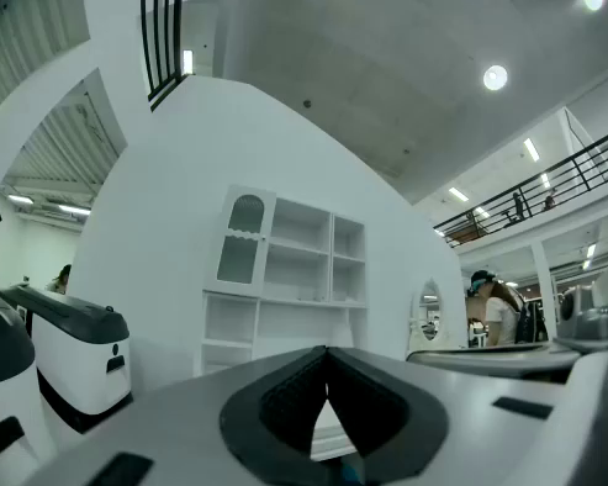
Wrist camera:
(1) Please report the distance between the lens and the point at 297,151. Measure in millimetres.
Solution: 1703
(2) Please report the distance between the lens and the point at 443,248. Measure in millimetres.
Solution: 2022
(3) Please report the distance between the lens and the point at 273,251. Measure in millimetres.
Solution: 1174
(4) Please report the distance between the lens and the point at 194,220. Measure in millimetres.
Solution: 1185
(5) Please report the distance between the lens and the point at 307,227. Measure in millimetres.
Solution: 1414
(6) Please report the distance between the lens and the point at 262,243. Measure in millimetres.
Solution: 1026
